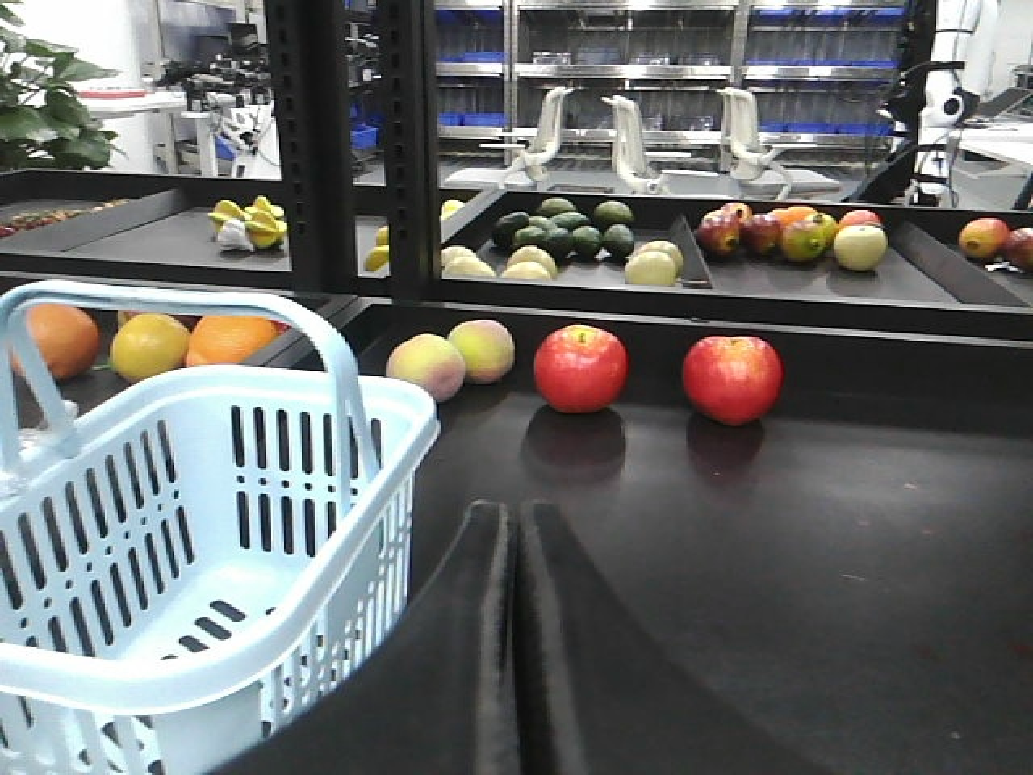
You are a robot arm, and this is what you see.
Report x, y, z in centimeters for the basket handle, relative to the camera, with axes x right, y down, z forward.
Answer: (-20.4, -3.3, 37.2)
